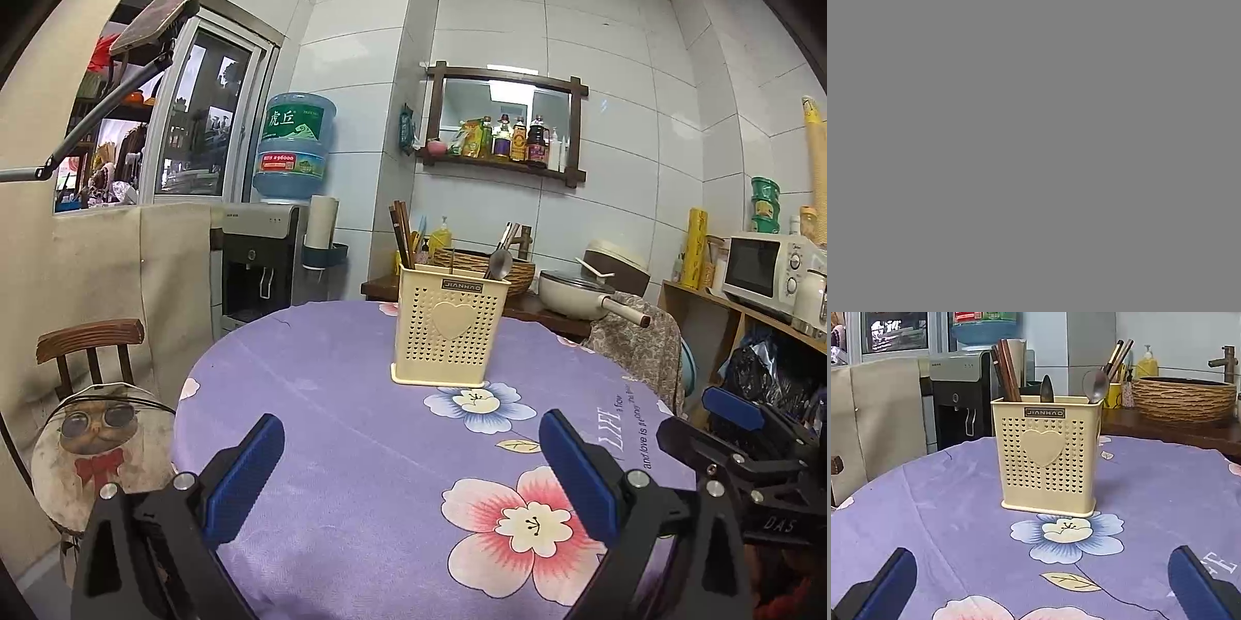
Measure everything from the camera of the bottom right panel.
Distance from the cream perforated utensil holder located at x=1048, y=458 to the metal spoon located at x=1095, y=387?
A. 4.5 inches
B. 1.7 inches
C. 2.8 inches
A. 4.5 inches
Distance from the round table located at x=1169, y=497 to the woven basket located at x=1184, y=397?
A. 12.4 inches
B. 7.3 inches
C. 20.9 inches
C. 20.9 inches
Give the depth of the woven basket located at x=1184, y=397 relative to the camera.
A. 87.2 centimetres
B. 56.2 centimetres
A. 87.2 centimetres
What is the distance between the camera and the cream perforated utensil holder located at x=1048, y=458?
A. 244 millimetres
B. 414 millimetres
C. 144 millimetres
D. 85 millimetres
B. 414 millimetres
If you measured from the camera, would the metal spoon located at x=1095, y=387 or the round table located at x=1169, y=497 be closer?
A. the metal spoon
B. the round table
A. the metal spoon
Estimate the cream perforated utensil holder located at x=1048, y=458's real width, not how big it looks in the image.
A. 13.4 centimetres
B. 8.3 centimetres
A. 13.4 centimetres
